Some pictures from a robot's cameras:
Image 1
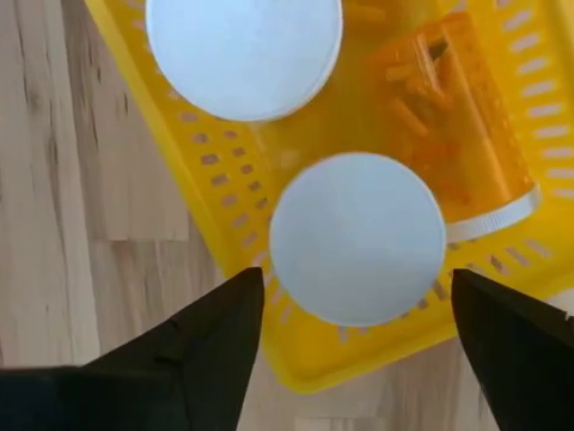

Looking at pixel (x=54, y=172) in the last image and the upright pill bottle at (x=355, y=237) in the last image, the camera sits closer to the upright pill bottle at (x=355, y=237) in the last image.
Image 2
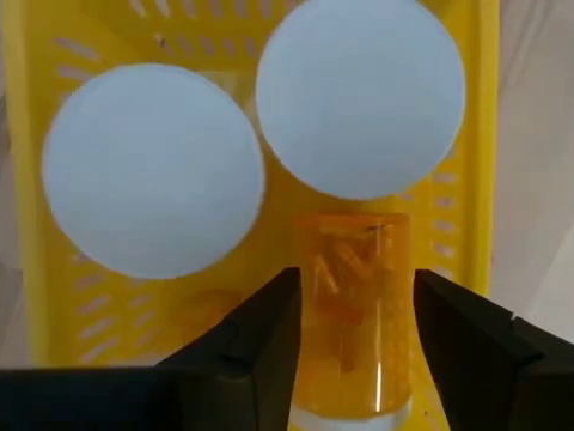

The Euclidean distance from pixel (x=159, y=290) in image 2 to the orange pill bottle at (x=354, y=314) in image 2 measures 77 millimetres.
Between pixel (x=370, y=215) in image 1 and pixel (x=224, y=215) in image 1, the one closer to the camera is pixel (x=370, y=215) in image 1.
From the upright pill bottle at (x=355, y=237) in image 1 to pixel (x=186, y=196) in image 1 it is 48 millimetres.
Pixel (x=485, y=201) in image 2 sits 97 millimetres from the camera.
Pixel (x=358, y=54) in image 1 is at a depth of 149 millimetres.
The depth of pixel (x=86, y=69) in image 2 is 109 millimetres.
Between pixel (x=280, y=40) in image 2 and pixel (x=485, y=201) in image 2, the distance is 65 millimetres.
